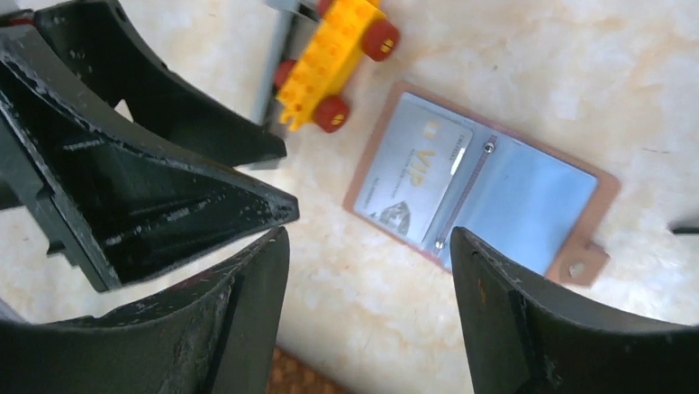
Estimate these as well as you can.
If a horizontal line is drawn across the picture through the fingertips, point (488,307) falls below it.
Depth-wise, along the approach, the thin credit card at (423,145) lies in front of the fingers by 4.4 inches.
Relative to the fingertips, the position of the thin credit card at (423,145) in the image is higher.
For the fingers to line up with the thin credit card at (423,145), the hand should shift 1.3 inches right.
